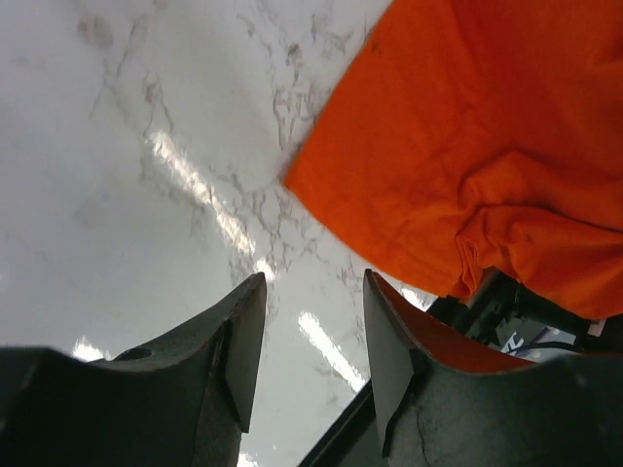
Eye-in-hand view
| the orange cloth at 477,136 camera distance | 0.303 meters |
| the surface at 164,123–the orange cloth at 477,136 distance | 0.236 meters |
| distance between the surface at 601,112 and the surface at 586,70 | 0.027 meters |
